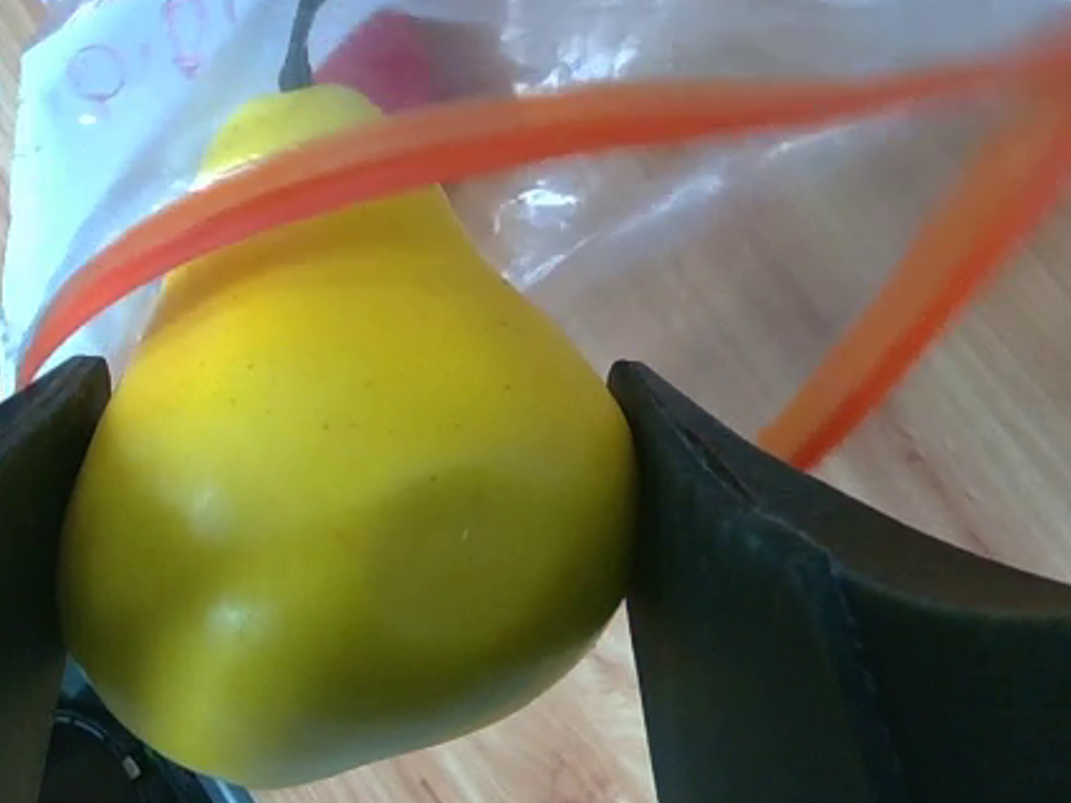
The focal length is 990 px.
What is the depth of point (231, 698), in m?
0.101
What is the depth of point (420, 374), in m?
0.106
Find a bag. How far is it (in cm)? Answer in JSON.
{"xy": [759, 11], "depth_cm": 22.4}
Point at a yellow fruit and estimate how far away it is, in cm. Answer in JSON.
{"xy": [349, 518], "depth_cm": 9.9}
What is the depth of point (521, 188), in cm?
25.9
